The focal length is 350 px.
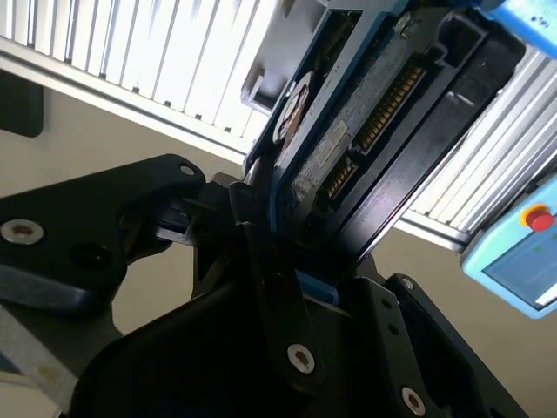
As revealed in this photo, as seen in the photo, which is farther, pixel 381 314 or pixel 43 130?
pixel 43 130

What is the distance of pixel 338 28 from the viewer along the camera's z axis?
149 mm

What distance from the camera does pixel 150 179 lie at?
0.320ft

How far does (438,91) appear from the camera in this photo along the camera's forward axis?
0.086m

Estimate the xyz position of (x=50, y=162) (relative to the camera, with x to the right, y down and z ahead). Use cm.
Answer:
(-89.4, -17.8, 135.1)

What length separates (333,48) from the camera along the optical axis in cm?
14.6

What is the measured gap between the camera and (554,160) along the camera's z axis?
0.465 m

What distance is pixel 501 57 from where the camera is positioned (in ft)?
0.262

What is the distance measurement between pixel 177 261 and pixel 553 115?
4.858ft

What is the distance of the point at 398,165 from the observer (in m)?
0.095

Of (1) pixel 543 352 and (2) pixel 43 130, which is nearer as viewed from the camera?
(2) pixel 43 130

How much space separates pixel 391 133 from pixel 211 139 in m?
0.383

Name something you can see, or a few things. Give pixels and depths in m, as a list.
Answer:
- disk (348, 140): 0.104 m

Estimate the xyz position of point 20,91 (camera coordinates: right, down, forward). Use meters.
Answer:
(-0.853, -0.384, 1.133)

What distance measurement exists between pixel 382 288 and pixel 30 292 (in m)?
0.089

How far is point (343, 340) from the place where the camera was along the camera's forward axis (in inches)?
3.46

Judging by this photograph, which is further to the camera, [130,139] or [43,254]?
[130,139]

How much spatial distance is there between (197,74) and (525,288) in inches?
22.58
